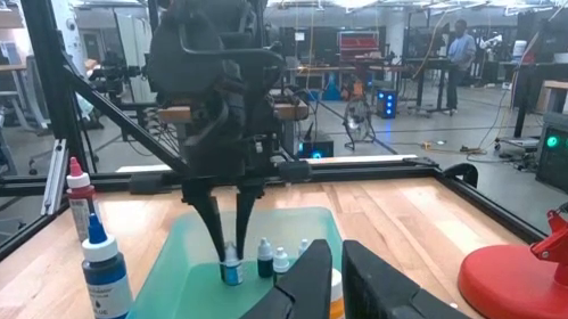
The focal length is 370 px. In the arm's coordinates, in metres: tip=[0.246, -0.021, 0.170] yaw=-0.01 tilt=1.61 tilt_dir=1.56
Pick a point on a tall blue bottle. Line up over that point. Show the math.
Tall blue bottle: at (103, 266)
Where the gripper would land: below the image
Gap right in the image: about -0.162 m
Gap up in the image: about 0.154 m
Image right, in the arm's axes = (cos(yaw), sin(yaw)) = (cos(-0.01), sin(-0.01)) = (1.000, -0.010)
Image up, in the arm's axes = (-sin(yaw), cos(yaw)) = (0.010, 1.000)
Move = gap right * image right + gap up * image up = -0.162 * (1.000, -0.010) + 0.154 * (0.010, 1.000) = (-0.160, 0.156) m
New position = tip + move = (0.246, -0.021) + (-0.160, 0.156) = (0.086, 0.135) m
Length of the move = sqrt((-0.160)^2 + 0.156^2) = 0.223 m
Lined up already (within 0.02 m)? 0.223 >= 0.02, so no
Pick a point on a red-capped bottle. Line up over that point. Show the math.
Red-capped bottle: at (80, 193)
Where the gripper would land: below the image
Gap right in the image: about -0.237 m
Gap up in the image: about 0.266 m
Image right, in the arm's axes = (cos(yaw), sin(yaw)) = (cos(-0.01), sin(-0.01)) = (1.000, -0.010)
Image up, in the arm's axes = (-sin(yaw), cos(yaw)) = (0.010, 1.000)
Move = gap right * image right + gap up * image up = -0.237 * (1.000, -0.010) + 0.266 * (0.010, 1.000) = (-0.234, 0.268) m
New position = tip + move = (0.246, -0.021) + (-0.234, 0.268) = (0.012, 0.247) m
Length of the move = sqrt((-0.234)^2 + 0.268^2) = 0.356 m
Lined up already (within 0.02 m)? 0.356 >= 0.02, so no
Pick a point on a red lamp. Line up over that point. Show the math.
Red lamp: at (531, 286)
Where the gripper would land: below the image
Gap right in the image: about 0.223 m
Gap up in the image: about 0.229 m
Image right, in the arm's axes = (cos(yaw), sin(yaw)) = (cos(-0.01), sin(-0.01)) = (1.000, -0.010)
Image up, in the arm's axes = (-sin(yaw), cos(yaw)) = (0.010, 1.000)
Move = gap right * image right + gap up * image up = 0.223 * (1.000, -0.010) + 0.229 * (0.010, 1.000) = (0.225, 0.227) m
New position = tip + move = (0.246, -0.021) + (0.225, 0.227) = (0.471, 0.206) m
Length of the move = sqrt(0.225^2 + 0.227^2) = 0.320 m
Lined up already (within 0.02 m)? 0.320 >= 0.02, so no
